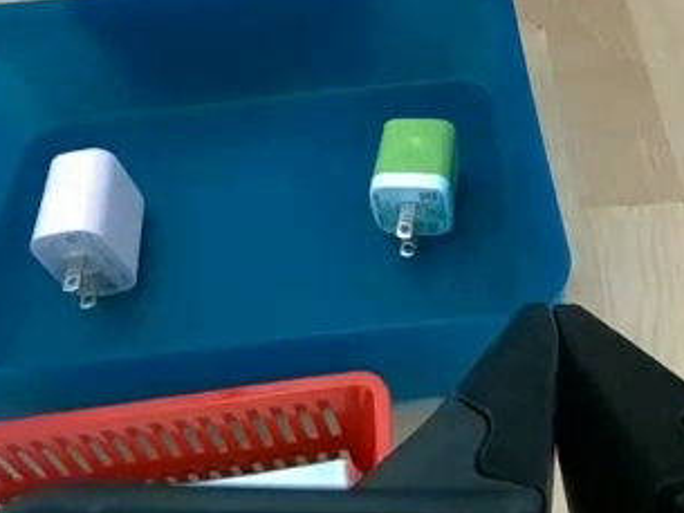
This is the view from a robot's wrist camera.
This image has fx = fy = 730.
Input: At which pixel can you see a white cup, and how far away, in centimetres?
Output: white cup not found
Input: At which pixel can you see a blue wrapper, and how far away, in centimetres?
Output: no blue wrapper in view
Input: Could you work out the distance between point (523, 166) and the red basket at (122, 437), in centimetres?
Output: 15.8 centimetres
